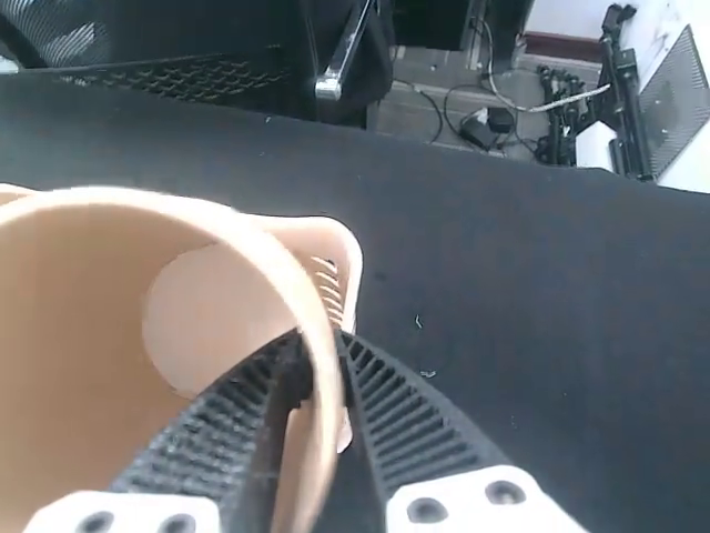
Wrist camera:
Query: Which is the more distant of the spot at pixel [643, 222] and the spot at pixel [154, 464]?
Result: spot at pixel [643, 222]
Query: Work out which of the spot at pixel [456, 365] and the spot at pixel [229, 162] is closer to the camera.
Result: spot at pixel [456, 365]
Query: Which sits further from the lens, the spot at pixel [455, 458] or the spot at pixel [487, 329]?
Result: spot at pixel [487, 329]
Query: The spot at pixel [472, 355] — depth, in cm? A rough figure will do. Just the number.
Result: 31
Query: distance from the spot at pixel [229, 162] to the spot at pixel [643, 222], in cm? A rough figure will do. Just the number.
Result: 31
Query: I want to know how far the spot at pixel [487, 329] is from the spot at pixel [456, 365]. (Unit: cm) A rough figure will do. Just the number.
Result: 3
Query: I'm wondering how far the spot at pixel [472, 355] is from the spot at pixel [455, 458]. (Unit: cm) A rough figure will do. Just the number.
Result: 24
